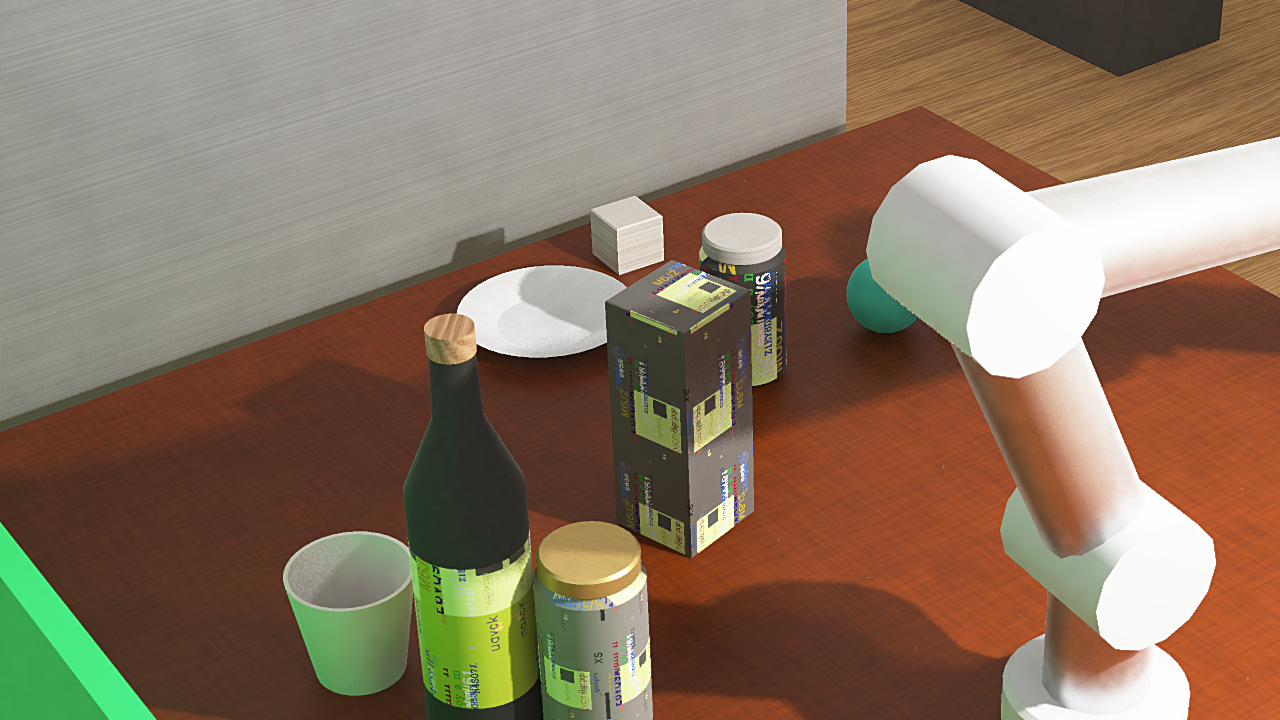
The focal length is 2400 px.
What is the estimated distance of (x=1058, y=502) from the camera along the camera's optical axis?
1402 millimetres

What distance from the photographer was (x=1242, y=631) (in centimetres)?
162.6

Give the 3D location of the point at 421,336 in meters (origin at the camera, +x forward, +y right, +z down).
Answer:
(1.995, -0.182, -0.020)

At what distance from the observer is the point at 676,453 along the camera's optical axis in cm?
167.9

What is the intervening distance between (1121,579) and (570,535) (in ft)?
1.119

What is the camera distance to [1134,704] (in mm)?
1509

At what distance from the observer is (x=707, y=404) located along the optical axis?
65.74 inches

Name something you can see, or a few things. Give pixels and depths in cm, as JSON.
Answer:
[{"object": "box", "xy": [681, 406], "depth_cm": 165.4}, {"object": "cube", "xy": [627, 235], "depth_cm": 205.2}]

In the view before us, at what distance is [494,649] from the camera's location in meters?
1.504

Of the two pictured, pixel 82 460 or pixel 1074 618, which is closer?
pixel 1074 618

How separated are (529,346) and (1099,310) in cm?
47.3

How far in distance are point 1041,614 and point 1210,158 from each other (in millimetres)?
368

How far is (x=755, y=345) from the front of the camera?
6.169 feet

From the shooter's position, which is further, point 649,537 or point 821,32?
point 821,32

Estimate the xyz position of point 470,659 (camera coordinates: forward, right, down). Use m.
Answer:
(1.505, -0.106, 0.188)

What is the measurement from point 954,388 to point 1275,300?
303mm

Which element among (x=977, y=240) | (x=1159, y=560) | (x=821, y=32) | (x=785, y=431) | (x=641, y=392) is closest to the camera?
(x=977, y=240)

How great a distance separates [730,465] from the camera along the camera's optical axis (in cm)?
171.9
